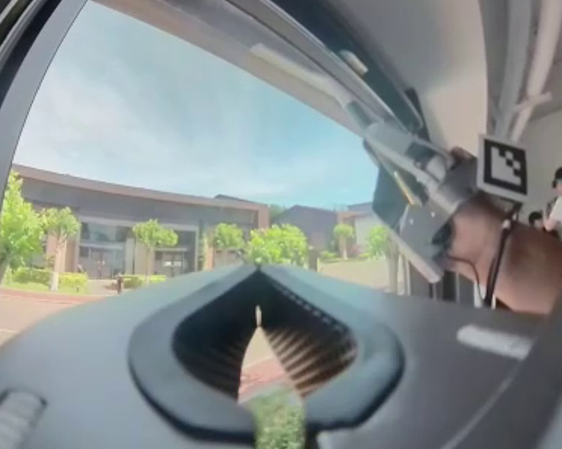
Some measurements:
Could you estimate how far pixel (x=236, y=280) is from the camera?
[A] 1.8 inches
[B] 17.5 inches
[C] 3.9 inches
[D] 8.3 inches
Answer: C
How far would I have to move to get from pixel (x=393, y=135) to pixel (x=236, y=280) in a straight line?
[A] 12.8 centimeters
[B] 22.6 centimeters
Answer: B
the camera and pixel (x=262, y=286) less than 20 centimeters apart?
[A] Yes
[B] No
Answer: A
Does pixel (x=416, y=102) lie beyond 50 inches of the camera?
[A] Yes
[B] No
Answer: B
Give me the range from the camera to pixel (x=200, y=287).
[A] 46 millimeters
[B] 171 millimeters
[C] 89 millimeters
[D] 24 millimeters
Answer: C
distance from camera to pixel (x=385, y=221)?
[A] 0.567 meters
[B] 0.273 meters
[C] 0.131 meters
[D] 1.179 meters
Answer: B
